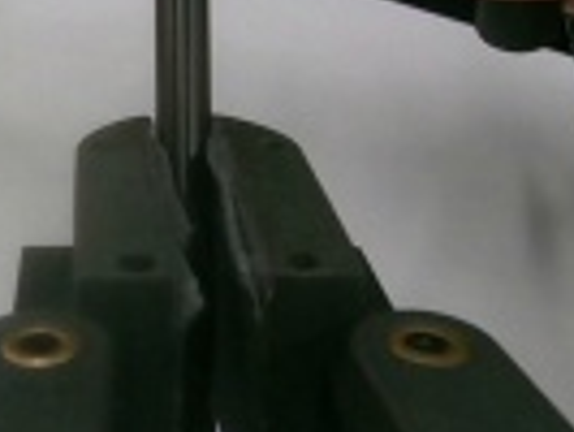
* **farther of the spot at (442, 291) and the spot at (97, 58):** The spot at (97, 58).
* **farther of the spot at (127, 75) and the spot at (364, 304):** The spot at (127, 75).
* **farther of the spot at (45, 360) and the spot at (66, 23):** The spot at (66, 23).
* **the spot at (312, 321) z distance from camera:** 7.7 centimetres.
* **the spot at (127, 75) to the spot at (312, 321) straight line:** 31.1 centimetres.
